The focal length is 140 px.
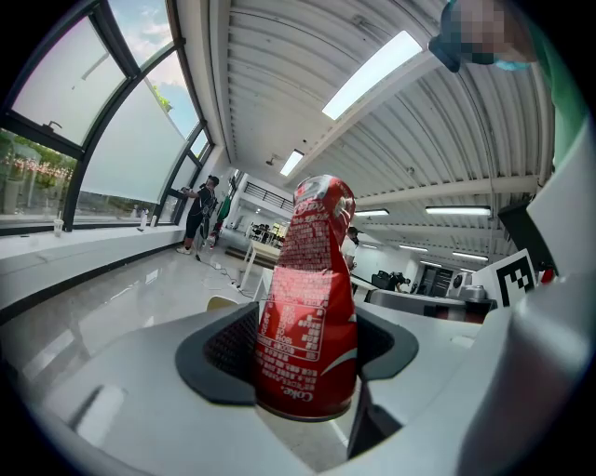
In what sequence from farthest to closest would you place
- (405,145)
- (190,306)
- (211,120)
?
1. (211,120)
2. (405,145)
3. (190,306)

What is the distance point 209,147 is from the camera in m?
2.716

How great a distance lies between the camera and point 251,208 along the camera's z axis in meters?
5.213

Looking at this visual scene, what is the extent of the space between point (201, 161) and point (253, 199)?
2385 mm

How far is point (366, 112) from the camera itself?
1.164 m

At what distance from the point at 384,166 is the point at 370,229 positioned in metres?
2.824

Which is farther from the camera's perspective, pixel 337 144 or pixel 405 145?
pixel 337 144

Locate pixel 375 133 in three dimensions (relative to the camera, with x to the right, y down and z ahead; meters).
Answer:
(1.097, -1.446, 1.561)

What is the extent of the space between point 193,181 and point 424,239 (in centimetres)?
696.2

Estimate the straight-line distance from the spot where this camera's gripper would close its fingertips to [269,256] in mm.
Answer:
2155

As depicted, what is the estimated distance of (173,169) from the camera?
1.840 meters

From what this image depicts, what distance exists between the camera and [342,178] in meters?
3.162

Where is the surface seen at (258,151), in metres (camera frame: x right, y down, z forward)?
(-0.998, -2.190, 3.219)

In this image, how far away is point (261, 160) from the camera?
368.0 cm

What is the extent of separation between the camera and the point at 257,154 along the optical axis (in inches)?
135.16

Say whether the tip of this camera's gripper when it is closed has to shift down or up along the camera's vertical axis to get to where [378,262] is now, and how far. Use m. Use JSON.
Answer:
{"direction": "down", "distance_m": 0.930}

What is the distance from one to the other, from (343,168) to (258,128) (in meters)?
1.918

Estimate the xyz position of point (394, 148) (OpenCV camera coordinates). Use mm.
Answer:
(1439, -1311, 1644)

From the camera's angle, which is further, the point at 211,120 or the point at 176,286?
the point at 211,120

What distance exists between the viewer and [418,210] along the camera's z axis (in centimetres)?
285.9

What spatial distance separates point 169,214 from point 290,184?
11.574 feet

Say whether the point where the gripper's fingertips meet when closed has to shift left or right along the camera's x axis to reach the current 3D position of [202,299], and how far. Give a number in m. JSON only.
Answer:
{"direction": "left", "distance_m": 1.132}

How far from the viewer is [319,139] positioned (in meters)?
2.162

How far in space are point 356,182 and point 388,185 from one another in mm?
749

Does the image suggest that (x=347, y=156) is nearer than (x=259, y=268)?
Yes

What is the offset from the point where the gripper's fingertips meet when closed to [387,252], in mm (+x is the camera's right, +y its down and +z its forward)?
(3344, 549, 4572)

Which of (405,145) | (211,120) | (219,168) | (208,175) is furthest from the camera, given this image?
(219,168)
